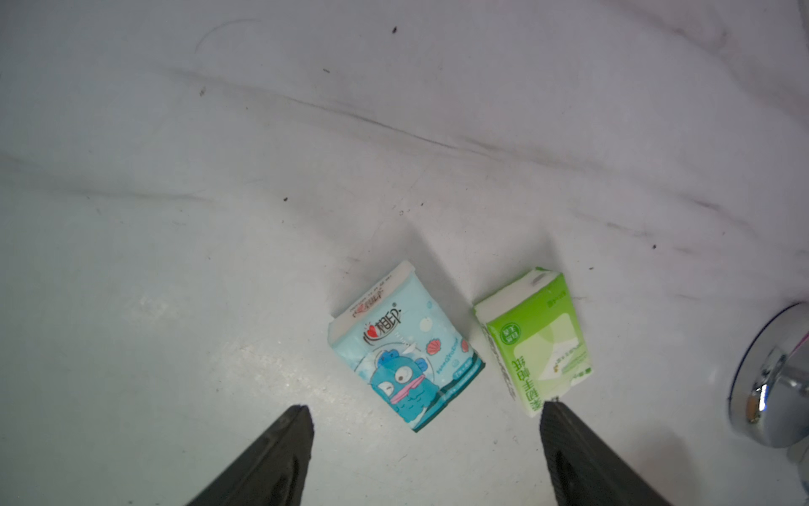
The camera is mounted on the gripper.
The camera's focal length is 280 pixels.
Q: In the camera's view, which way would the blue pack need to slide to line up with the green packet near 526,317: left or right? Return JSON.
A: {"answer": "right"}
Q: Suppose the green packet near 526,317 gets nudged to the left in the picture; would it end up more centred? Return JSON.
A: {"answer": "yes"}
